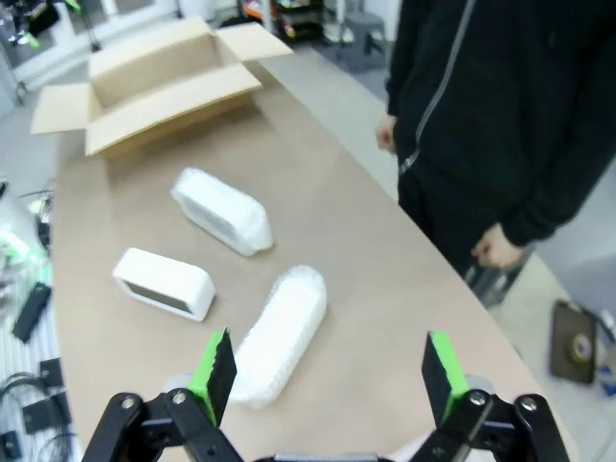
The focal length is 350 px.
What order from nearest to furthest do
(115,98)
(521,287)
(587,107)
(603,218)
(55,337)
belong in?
1. (587,107)
2. (55,337)
3. (115,98)
4. (521,287)
5. (603,218)

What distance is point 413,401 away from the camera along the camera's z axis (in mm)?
386

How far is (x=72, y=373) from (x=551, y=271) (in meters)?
1.936

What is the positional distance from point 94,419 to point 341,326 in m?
0.367

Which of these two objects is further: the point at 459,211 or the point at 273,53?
the point at 273,53

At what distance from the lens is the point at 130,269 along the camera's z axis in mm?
425

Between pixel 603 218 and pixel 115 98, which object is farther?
pixel 603 218

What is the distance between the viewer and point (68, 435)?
1.493 feet

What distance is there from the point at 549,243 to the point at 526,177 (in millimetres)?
1450

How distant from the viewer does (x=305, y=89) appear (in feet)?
7.647

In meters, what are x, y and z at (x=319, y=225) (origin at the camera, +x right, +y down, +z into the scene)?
(0.016, -0.019, 0.545)

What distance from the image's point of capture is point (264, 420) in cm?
37.9

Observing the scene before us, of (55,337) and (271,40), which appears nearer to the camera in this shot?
(55,337)

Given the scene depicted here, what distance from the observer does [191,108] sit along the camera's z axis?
0.558m

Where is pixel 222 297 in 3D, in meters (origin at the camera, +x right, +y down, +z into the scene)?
(-0.121, 0.084, 0.476)

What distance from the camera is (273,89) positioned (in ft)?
2.573

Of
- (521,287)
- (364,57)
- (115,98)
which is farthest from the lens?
(364,57)

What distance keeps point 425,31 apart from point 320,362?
1.785 ft

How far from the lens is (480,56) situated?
42.0cm

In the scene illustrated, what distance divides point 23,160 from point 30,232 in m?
2.251

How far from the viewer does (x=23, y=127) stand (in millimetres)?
2424

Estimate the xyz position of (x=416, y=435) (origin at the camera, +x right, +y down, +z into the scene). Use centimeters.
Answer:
(12.9, 23.8, 36.0)

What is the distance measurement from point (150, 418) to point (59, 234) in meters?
0.642
